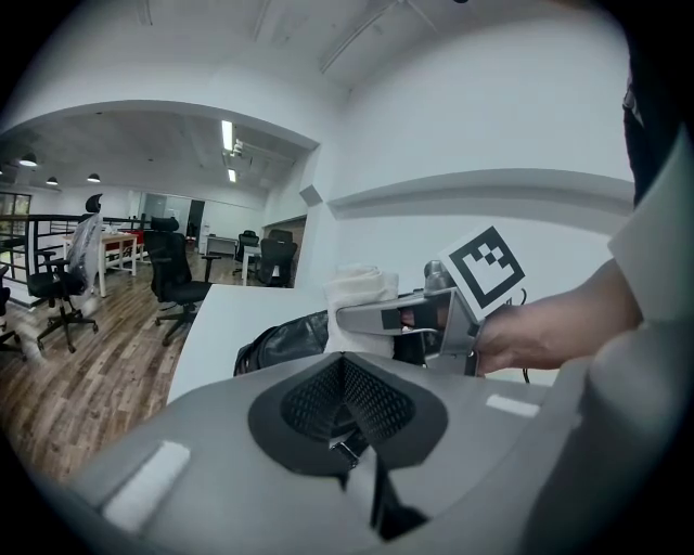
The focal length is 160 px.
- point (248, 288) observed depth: 74.4 cm
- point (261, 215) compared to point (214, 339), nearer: point (214, 339)
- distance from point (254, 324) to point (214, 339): 13.2 cm
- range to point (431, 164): 69.9 cm
